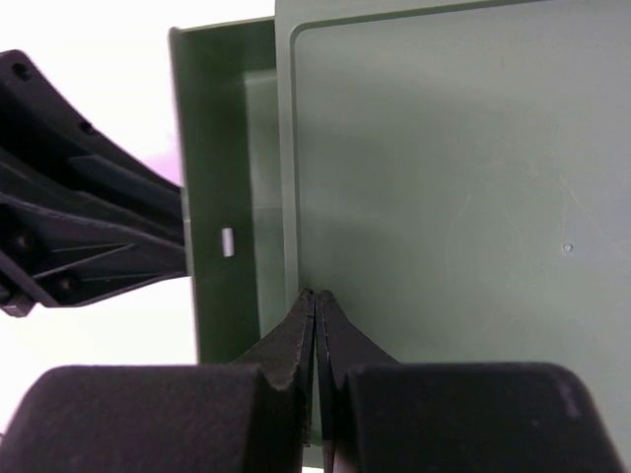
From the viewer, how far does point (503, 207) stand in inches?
5.31

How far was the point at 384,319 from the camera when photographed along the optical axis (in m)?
0.149

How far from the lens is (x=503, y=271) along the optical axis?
0.453 feet

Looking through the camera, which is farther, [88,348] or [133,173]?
[88,348]

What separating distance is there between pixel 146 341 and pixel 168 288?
0.068 m

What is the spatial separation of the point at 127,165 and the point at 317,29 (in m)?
0.113

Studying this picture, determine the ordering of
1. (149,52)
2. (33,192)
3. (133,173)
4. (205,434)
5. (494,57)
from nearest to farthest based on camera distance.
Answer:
(205,434)
(494,57)
(33,192)
(133,173)
(149,52)

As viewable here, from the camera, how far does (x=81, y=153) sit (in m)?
0.177

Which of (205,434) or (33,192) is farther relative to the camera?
(33,192)

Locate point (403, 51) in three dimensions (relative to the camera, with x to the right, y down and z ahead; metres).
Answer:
(0.028, -0.066, 0.134)

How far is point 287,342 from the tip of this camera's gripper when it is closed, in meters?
0.055

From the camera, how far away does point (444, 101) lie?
13.4 cm

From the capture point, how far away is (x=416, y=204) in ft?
0.462

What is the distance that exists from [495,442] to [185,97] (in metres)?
0.170

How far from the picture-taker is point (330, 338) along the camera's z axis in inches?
3.68

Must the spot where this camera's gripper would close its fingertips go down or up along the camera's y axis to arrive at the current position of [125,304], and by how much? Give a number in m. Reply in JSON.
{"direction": "down", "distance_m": 0.048}

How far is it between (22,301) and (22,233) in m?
0.036

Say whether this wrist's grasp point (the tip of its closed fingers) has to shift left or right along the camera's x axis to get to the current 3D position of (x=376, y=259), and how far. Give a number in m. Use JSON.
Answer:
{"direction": "right", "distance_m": 0.023}

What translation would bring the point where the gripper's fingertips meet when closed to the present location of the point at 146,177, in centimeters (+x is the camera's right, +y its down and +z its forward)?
(-8.3, -5.3, 4.0)

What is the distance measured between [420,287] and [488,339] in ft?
0.103

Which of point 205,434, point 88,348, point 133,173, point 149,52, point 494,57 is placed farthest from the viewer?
point 88,348

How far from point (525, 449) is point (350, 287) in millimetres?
119

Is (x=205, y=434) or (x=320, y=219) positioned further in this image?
(x=320, y=219)

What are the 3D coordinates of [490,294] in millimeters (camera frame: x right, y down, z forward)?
(61, 19, 140)

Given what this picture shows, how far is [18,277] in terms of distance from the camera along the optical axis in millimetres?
176

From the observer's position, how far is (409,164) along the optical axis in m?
0.139

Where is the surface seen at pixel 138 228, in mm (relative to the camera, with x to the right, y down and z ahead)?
(-84, -6, 175)
